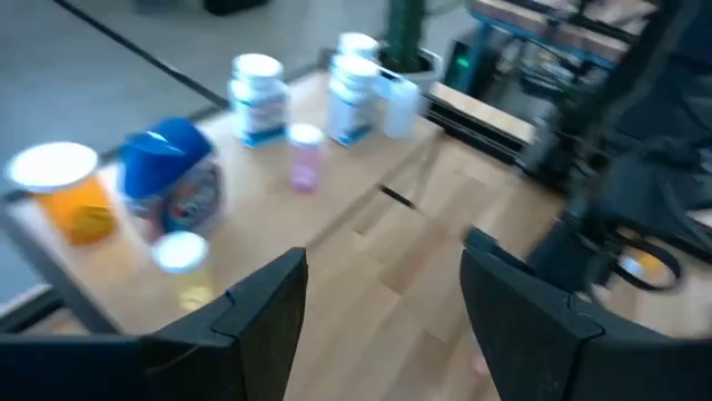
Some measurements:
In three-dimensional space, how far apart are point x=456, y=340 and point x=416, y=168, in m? 0.309
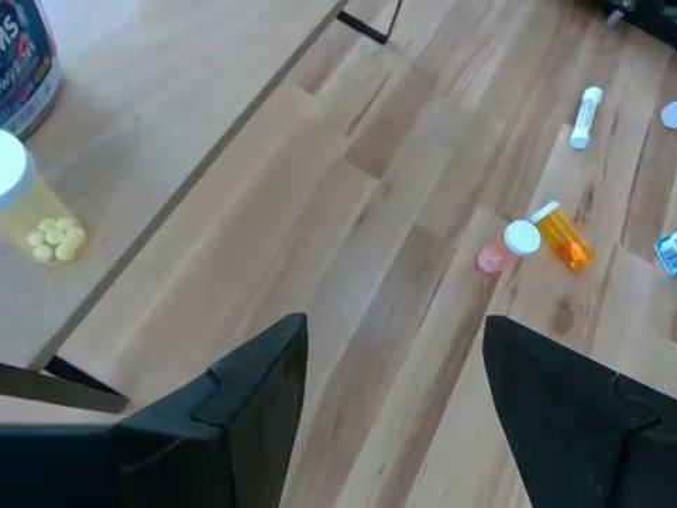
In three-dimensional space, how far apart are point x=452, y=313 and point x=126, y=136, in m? 0.268
